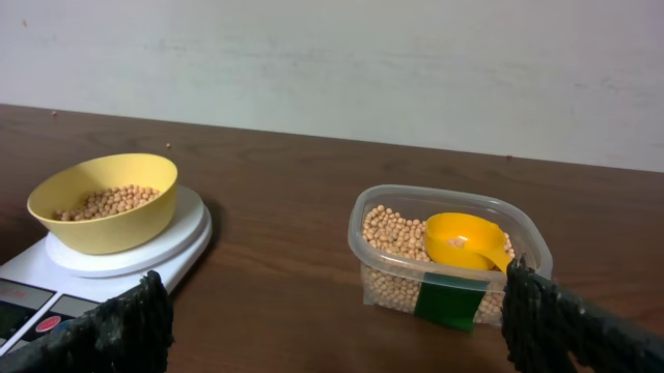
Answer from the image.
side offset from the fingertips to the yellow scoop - right 12 centimetres
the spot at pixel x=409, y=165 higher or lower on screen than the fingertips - higher
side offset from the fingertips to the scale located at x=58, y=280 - left 24 centimetres
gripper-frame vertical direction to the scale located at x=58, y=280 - down
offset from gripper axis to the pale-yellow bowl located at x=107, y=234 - left 18 centimetres and down 8 centimetres
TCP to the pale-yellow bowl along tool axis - 16 centimetres
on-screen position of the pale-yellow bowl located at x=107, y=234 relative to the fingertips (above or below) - above
